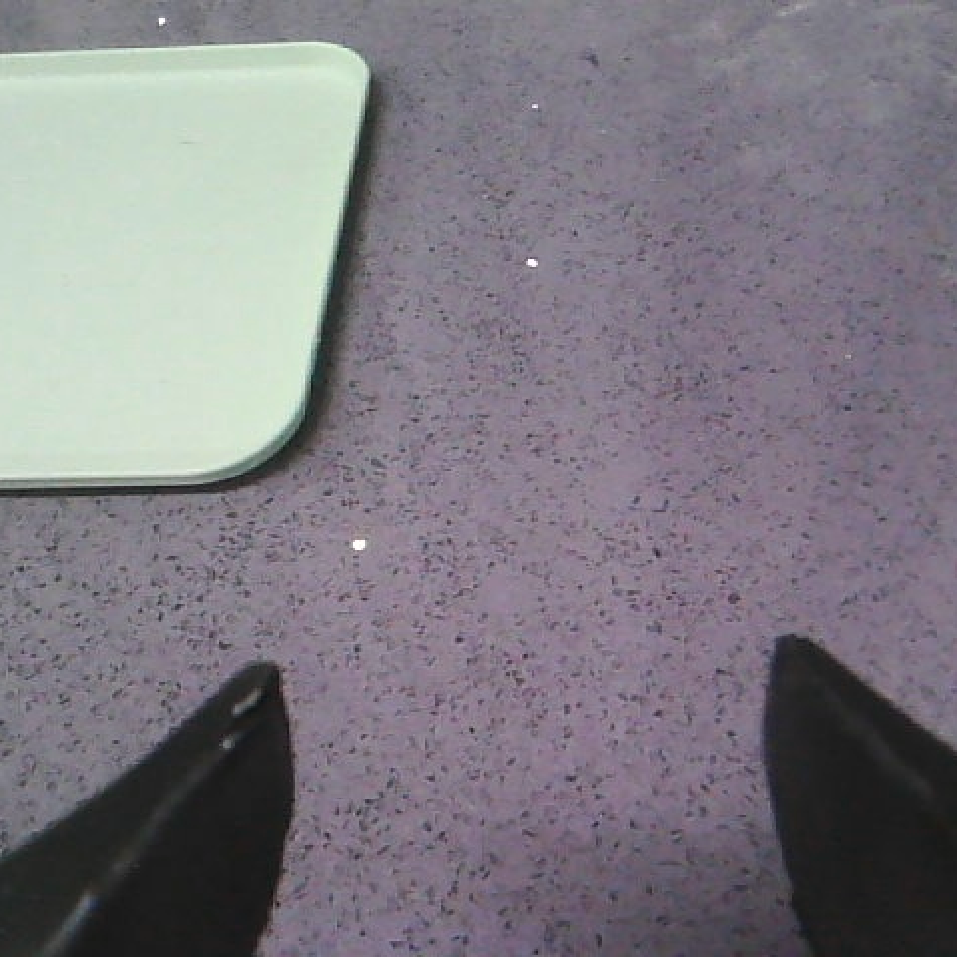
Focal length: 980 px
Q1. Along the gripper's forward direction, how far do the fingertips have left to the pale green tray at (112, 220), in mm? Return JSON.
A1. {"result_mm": 328}

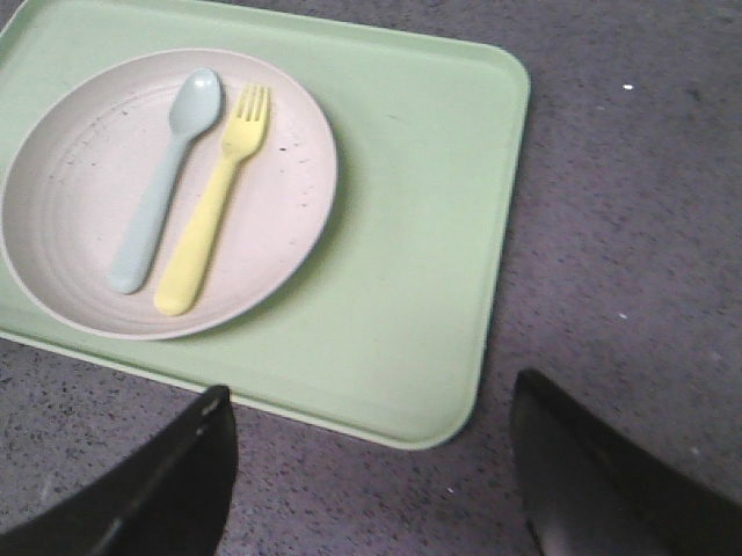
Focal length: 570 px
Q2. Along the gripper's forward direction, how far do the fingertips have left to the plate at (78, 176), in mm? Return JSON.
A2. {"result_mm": 262}

